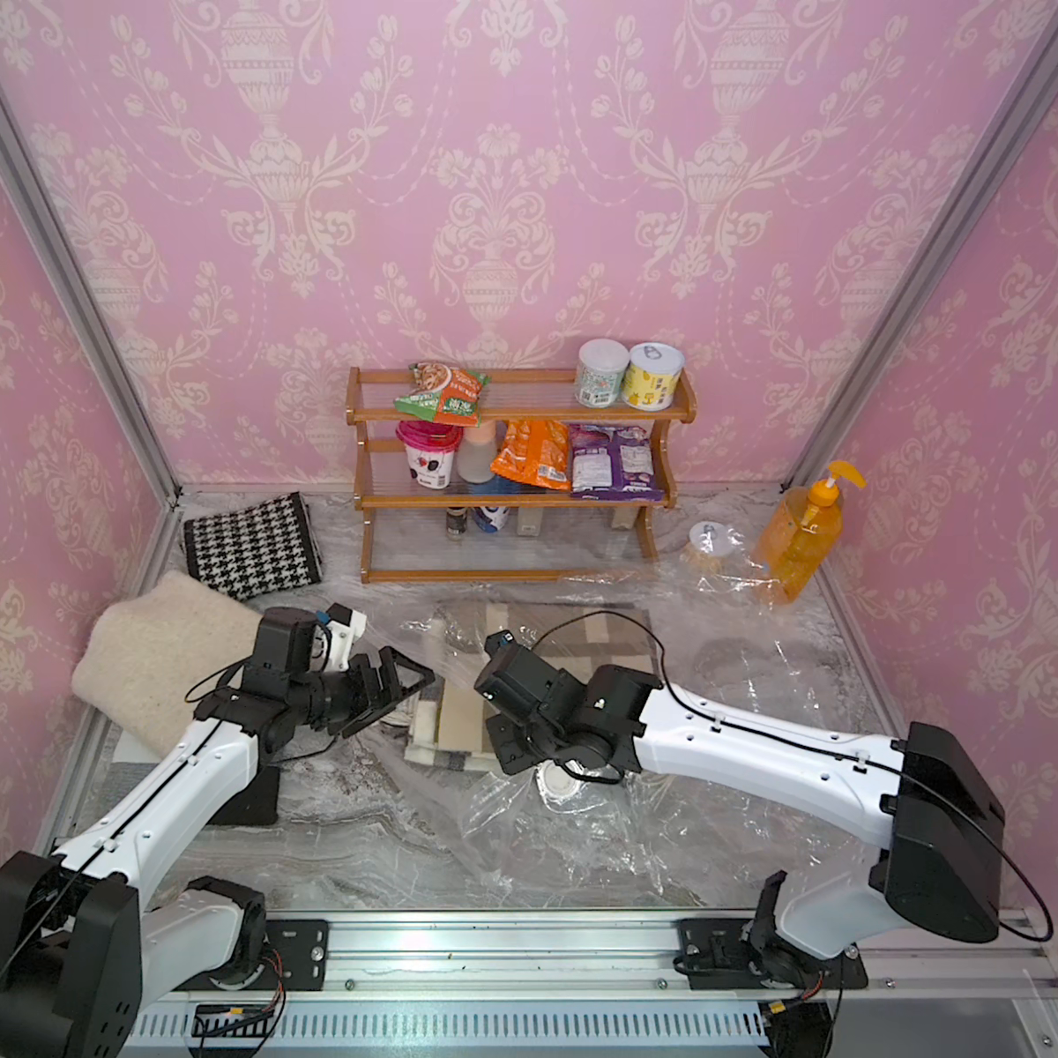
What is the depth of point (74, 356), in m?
0.97
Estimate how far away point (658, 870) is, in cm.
80.3
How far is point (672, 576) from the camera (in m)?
1.05
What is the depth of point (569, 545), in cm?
114.9
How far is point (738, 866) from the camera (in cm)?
81.1
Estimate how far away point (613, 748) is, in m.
0.56
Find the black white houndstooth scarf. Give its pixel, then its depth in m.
(264, 548), 1.086 m
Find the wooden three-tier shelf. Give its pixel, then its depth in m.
(428, 439), 0.952 m
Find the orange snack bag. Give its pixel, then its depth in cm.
(532, 451), 102.2 cm
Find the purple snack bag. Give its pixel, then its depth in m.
(612, 461), 1.015 m
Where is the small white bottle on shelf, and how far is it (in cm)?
(477, 446), 98.0 cm
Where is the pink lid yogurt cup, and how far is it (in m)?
(430, 448), 0.966 m
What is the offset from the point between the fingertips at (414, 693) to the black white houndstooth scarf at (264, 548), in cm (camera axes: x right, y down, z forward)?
-26.4, -18.1, 26.8
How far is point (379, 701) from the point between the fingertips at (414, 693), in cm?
10.0
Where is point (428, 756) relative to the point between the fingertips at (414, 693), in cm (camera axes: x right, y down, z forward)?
1.4, 9.9, 6.6
